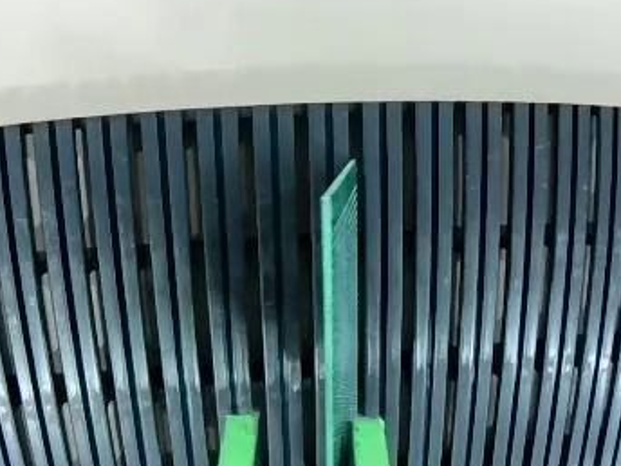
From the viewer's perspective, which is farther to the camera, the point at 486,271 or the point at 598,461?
the point at 598,461

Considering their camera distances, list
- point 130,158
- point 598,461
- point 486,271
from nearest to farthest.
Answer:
point 130,158, point 486,271, point 598,461

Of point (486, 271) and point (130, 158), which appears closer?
point (130, 158)

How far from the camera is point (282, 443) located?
0.667 ft

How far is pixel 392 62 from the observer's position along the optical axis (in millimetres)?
202

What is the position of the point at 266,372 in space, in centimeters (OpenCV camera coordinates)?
(-1.4, 4.3, 19.6)

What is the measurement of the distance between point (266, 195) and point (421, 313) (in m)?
0.060

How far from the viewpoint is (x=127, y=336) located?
0.632ft

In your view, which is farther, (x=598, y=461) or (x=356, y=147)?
(x=598, y=461)

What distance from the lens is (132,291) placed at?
0.610 feet

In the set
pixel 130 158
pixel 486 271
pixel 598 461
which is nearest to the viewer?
pixel 130 158

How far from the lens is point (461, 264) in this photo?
20.0 cm

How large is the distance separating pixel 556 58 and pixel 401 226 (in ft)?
0.278

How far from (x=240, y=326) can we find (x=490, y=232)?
0.271ft

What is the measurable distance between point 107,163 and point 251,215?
4.5cm

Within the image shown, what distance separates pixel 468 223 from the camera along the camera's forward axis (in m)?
0.194

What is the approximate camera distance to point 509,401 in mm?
209

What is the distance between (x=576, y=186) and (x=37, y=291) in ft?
0.566

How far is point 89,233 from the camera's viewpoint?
0.185m

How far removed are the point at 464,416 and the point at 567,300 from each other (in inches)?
2.08

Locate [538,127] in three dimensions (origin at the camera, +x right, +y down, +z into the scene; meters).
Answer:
(0.071, -0.033, 0.191)

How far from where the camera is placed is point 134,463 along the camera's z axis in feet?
0.639

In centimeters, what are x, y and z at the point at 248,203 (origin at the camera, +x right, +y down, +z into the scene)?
(-1.8, -0.9, 18.8)
